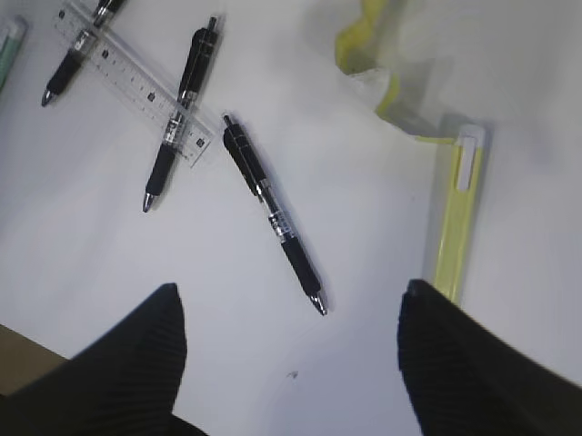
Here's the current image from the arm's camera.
Q: How far is the black pen at (237, 143) beyond where the jaws currently end, along the gripper axis, in cm? Digits only.
A: 18.9
Q: Where is the black pen at (237, 143) left-right relative to the gripper fingers, and how far, in cm? Digits only. Use signs: + is right.
A: -3.0
